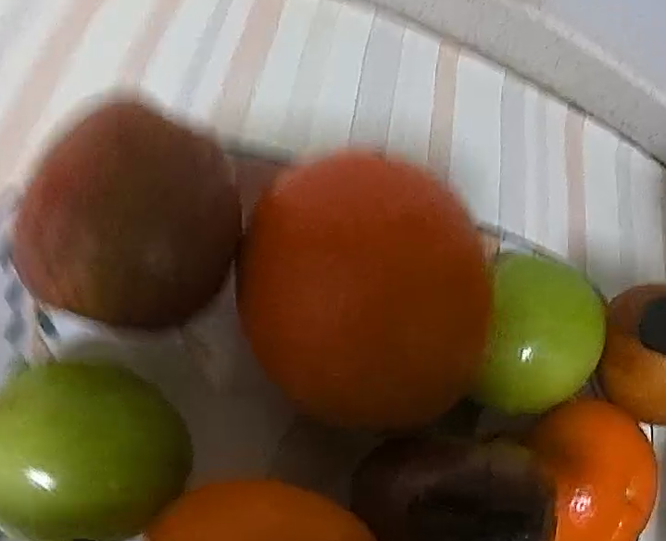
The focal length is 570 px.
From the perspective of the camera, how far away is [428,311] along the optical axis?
13.9 centimetres

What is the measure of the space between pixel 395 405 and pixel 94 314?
79mm

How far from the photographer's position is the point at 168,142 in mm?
135

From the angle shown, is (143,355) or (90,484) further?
(143,355)

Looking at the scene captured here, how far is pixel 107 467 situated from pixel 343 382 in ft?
0.199

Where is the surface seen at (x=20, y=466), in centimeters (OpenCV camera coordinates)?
(-7.1, 4.2, 10.9)

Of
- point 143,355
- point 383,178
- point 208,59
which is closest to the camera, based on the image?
point 383,178

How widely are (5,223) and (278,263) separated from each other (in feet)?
0.296

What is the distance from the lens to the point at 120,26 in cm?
22.5

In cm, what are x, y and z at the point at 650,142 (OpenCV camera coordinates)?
(20.2, -9.2, 32.0)

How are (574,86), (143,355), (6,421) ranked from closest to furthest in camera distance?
(6,421)
(143,355)
(574,86)

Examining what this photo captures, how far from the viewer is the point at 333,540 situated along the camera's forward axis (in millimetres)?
114

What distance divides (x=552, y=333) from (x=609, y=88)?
19.5cm

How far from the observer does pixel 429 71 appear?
274 millimetres

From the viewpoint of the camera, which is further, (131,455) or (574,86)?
(574,86)

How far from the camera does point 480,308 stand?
0.492 ft

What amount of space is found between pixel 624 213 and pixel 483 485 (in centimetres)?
22.6

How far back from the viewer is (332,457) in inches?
7.31

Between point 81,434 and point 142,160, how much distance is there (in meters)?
0.066

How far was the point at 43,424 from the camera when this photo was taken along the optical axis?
114 mm

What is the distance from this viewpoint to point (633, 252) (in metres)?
0.289

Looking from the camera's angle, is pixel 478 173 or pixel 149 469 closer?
pixel 149 469

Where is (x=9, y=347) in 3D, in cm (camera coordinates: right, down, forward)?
(-9.9, 2.0, 15.4)
